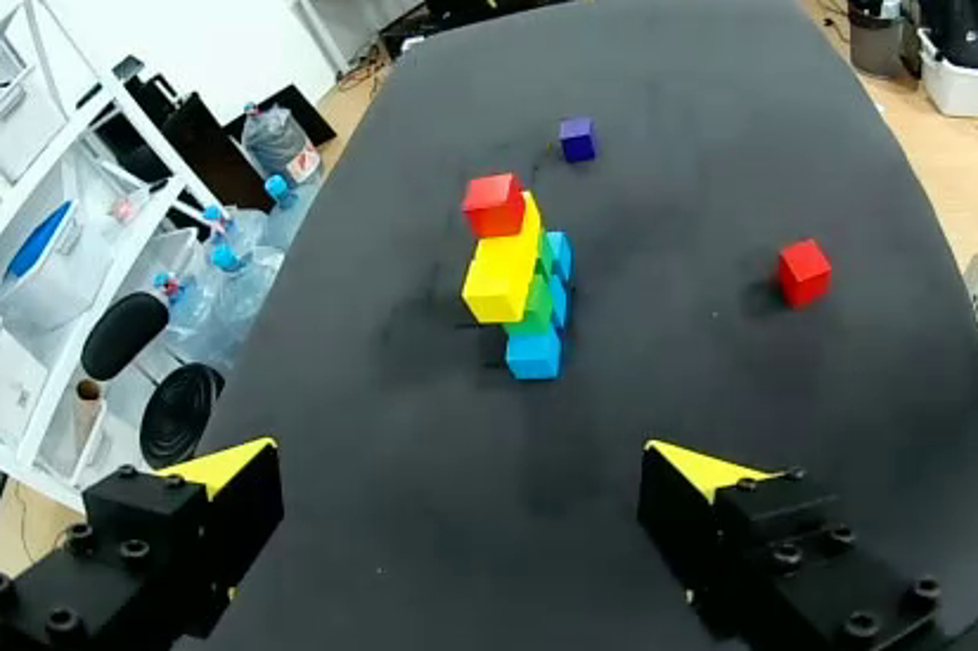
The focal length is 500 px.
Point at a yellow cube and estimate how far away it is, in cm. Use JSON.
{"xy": [498, 278], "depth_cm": 30.7}
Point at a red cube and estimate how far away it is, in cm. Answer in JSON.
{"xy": [803, 266], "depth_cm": 28.1}
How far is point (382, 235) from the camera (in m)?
0.530
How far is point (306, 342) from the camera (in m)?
0.469
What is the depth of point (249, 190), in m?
1.956
